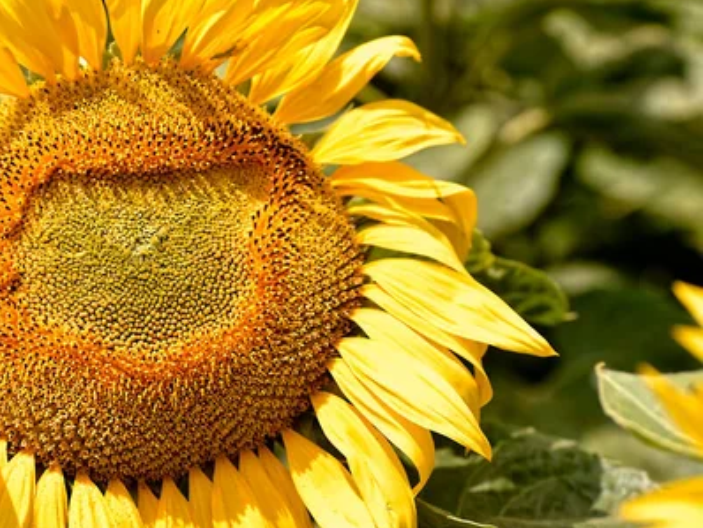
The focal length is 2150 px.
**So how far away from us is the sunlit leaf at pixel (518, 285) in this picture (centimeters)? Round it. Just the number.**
80

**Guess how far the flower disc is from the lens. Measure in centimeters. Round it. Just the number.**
71

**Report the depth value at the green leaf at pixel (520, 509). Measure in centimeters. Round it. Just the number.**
77

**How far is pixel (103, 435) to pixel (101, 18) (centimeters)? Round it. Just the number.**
14

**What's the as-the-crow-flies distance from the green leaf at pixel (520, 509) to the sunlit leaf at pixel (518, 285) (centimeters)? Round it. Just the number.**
9

